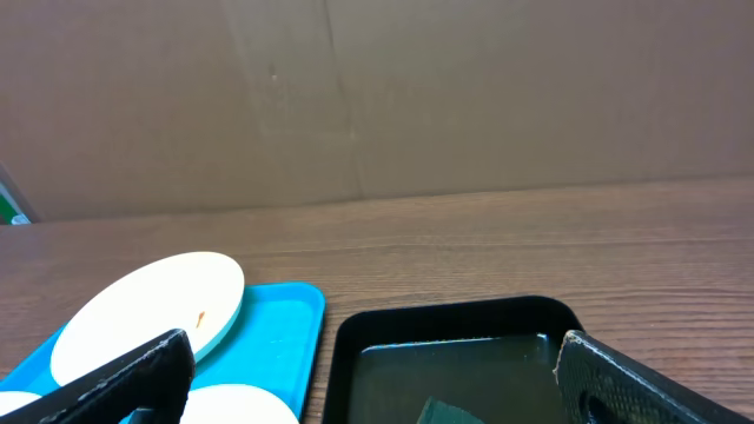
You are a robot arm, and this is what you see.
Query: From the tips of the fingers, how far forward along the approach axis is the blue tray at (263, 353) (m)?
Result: 0.197 m
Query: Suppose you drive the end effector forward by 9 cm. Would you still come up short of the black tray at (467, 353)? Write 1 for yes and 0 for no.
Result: 1
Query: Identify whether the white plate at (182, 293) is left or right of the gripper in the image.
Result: Left
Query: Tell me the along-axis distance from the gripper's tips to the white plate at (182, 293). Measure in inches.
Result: 11.3 in
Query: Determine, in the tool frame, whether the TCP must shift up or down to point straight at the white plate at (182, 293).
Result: Down
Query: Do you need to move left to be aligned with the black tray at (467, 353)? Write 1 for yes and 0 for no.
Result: 0
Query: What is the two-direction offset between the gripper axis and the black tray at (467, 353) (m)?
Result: Right: 0.077 m; down: 0.171 m
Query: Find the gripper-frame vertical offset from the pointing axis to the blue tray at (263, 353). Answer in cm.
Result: Down: 20.0 cm
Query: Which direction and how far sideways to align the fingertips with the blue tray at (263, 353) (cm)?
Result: Left: 10.5 cm
